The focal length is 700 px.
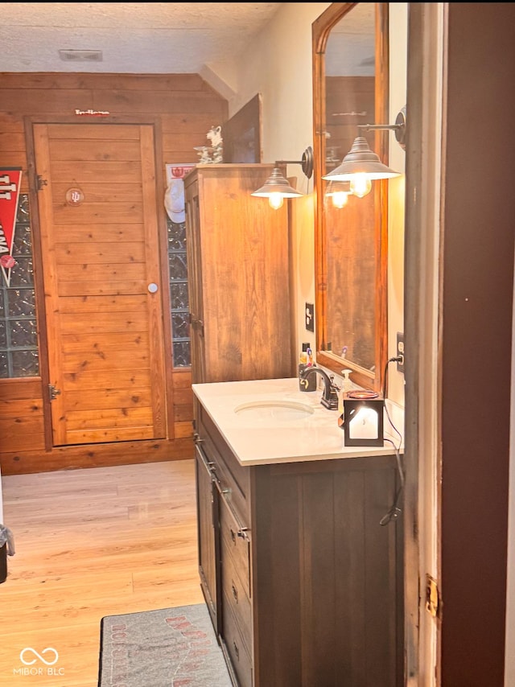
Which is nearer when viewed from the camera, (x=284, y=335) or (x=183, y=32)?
(x=183, y=32)

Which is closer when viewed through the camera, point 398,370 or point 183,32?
point 183,32

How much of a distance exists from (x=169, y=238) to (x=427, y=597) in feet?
12.7

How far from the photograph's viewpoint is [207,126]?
4566mm

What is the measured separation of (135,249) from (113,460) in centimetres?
142

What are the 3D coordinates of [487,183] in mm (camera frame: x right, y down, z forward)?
(314, -220, 958)

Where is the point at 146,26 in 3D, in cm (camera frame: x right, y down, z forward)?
(-29, -84, 185)

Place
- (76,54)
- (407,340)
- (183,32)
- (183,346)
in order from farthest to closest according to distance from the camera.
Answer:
(183,346) > (76,54) > (183,32) > (407,340)

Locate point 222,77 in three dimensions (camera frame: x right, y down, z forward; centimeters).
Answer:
(-21, -157, 413)

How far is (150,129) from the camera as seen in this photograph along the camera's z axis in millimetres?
4531

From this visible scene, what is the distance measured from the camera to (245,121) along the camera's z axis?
384cm

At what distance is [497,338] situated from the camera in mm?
987

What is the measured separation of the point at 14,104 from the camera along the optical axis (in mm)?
4367

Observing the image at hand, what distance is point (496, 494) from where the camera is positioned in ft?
3.35

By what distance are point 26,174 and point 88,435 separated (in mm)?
1735

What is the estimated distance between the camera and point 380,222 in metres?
2.12

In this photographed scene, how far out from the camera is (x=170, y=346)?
15.5 feet

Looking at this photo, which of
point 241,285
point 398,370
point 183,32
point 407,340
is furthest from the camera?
point 241,285

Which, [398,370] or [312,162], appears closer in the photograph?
[398,370]

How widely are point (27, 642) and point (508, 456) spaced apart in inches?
85.1

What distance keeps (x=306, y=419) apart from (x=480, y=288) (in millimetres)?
1327

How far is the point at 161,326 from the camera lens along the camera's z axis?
4.69 metres

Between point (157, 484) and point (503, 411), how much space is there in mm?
3501
